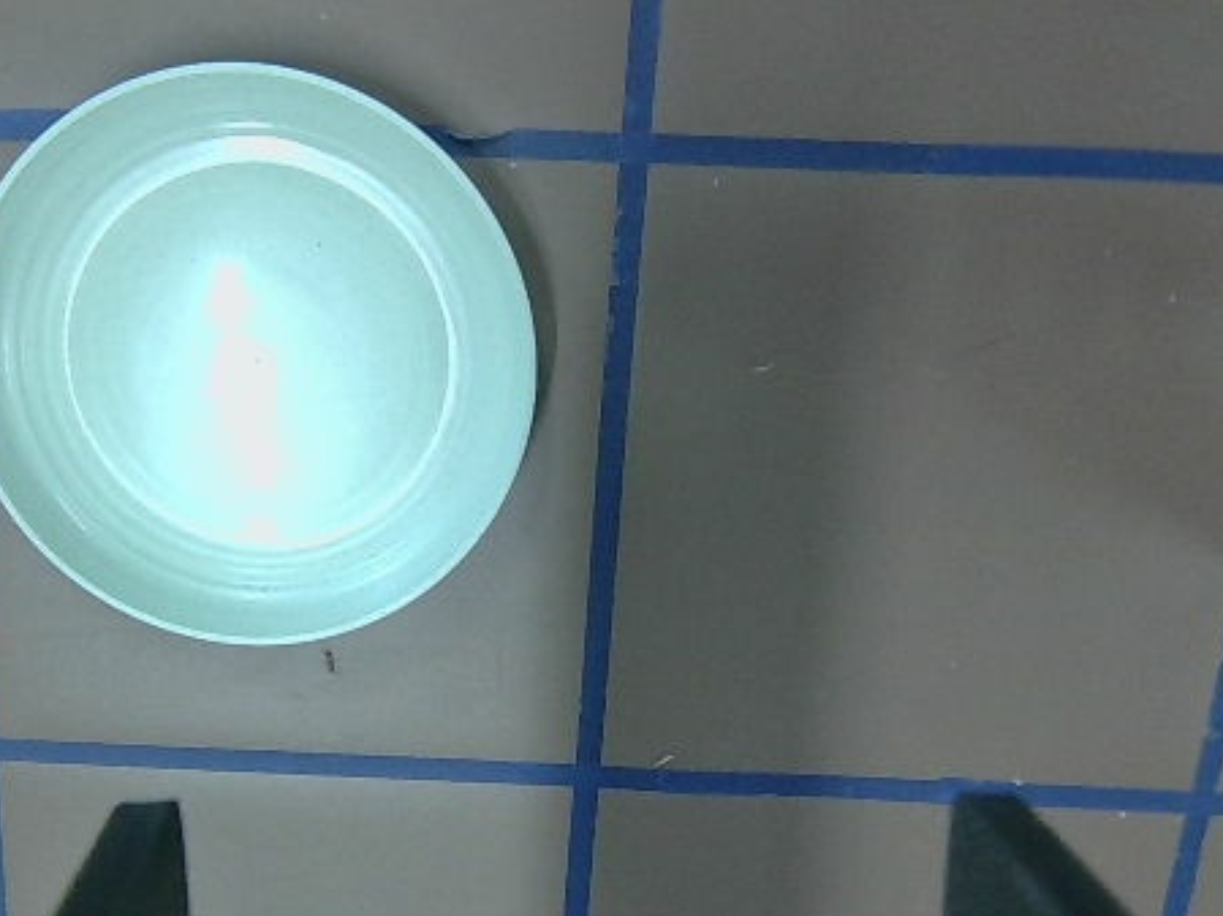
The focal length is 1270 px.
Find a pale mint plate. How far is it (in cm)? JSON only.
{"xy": [248, 341], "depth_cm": 44.6}
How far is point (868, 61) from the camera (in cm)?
41.7
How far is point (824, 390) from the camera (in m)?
0.450
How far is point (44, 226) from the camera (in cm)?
42.7
